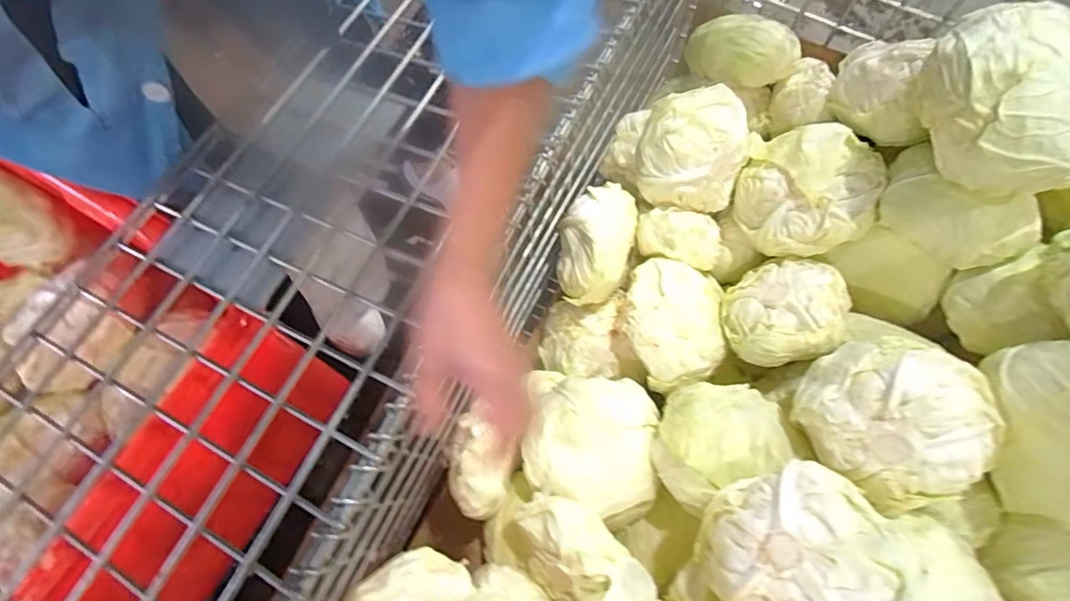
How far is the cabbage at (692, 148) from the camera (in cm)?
67.3
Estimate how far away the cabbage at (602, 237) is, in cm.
69.5
